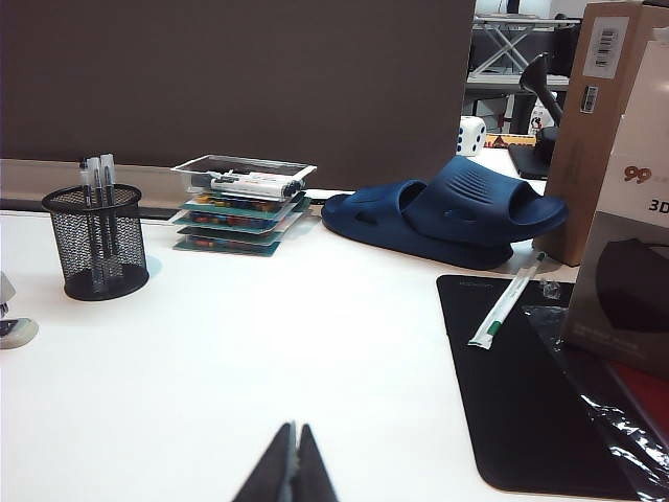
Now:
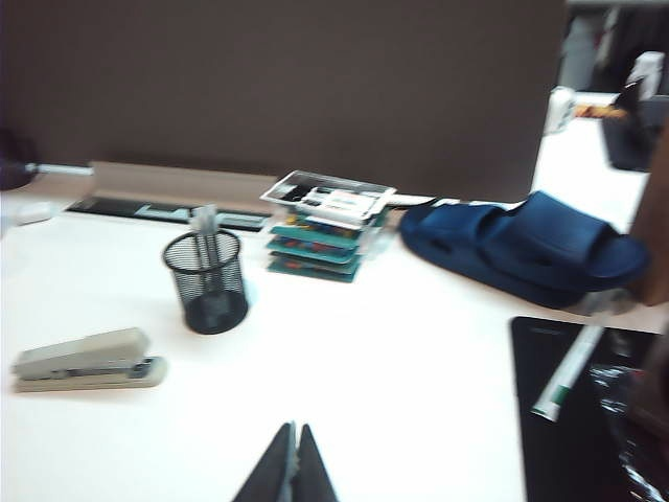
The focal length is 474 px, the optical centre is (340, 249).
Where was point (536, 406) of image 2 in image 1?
[472, 340]
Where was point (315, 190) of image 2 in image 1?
[231, 172]
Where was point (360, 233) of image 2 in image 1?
[280, 209]
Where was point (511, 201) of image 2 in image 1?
hidden
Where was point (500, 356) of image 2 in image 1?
[430, 306]
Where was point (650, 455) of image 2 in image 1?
[596, 374]
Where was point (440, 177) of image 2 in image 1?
[362, 169]
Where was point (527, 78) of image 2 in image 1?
[438, 65]
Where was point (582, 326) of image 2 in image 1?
[510, 280]
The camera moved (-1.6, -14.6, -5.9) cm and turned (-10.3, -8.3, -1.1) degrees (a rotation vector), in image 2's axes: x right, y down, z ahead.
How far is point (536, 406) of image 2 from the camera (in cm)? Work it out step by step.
In image 1: (472, 340)
Lens distortion: small
With the camera's turn undone = (472, 340) rotated by (10.3, 8.3, 1.1) degrees = (545, 259)
Disparity in y = 259 - 406 = -147 px
Pixels from centre = 259 - 249 = 10 px
Depth = (focal length * move down - pixels from centre * move ahead) / disparity = (474 * (-14.6) - 10 * (-5.9)) / (-147) = (-6920.4 - (-59)) / (-147) = -6861.4 / (-147) = 46.7 cm
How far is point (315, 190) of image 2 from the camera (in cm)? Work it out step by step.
In image 1: (231, 172)
Lens distortion: small
With the camera's turn undone = (231, 172) rotated by (10.3, 8.3, 1.1) degrees = (301, 82)
Disparity in y = 82 - 190 = -108 px
Pixels from centre = 82 - 249 = -167 px
Depth = (focal length * move down - pixels from centre * move ahead) / disparity = (474 * (-14.6) - (-167) * (-5.9)) / (-108) = (-6920.4 - 985.3) / (-108) = -7905.7 / (-108) = 73.2 cm
